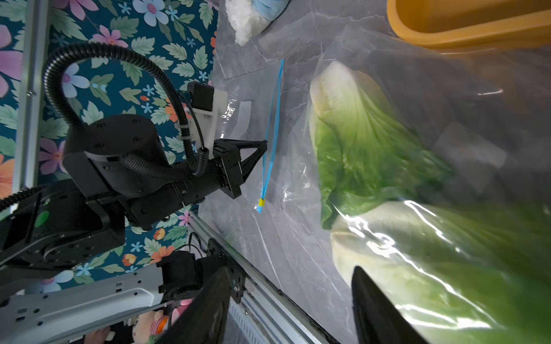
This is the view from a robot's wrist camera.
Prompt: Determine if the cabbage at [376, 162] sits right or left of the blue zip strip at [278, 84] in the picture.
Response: right

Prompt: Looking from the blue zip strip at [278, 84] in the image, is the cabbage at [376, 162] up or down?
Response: down

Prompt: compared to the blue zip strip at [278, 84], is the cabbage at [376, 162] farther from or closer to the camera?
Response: closer

